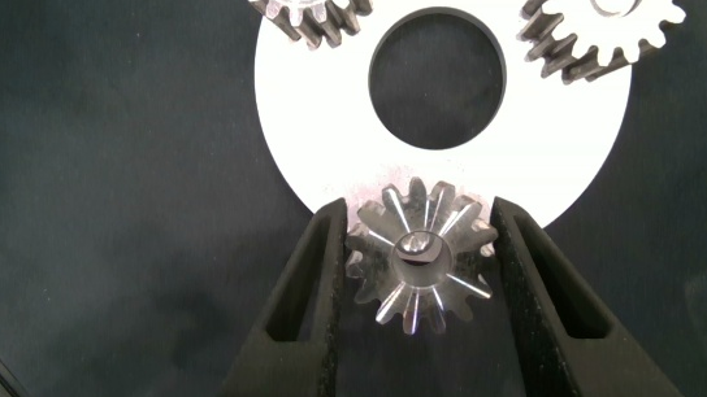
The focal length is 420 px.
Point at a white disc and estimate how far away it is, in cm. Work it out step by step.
Pixel: (533, 158)
Edges: (259, 111), (623, 111)
Size in pixels = 623 − 259 = 364 px
Actual size ≈ 13.3 cm
Distance from the camera = focal length × actual size / size in pixels = 420 × 13.3 / 364 = 15.3 cm
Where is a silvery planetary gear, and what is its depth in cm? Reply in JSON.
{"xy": [313, 18], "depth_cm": 13.4}
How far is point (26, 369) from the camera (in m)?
0.20
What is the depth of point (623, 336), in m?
0.07
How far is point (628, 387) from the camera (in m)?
0.07
